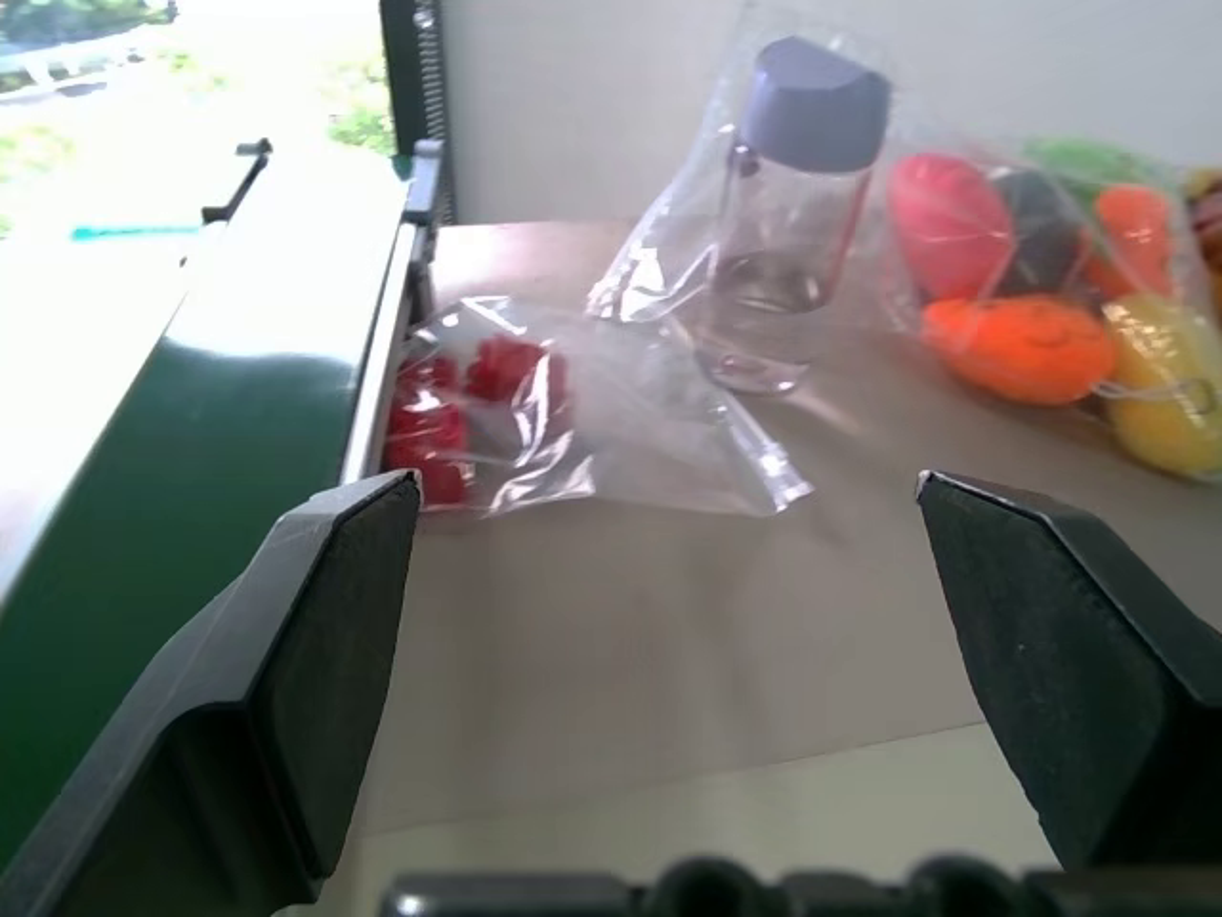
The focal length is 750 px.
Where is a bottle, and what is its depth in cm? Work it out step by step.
Pixel: (808, 142)
Edge pixels: (735, 389), (833, 53)
Size in the image = √((833 − 735)² + (389 − 53)²) = 350 px
Physical size ≈ 15.9 cm
Depth = focal length × physical size / size in the image = 750 × 15.9 / 350 = 34.1 cm
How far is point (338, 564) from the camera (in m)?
0.074
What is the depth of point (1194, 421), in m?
0.343
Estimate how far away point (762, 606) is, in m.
0.289
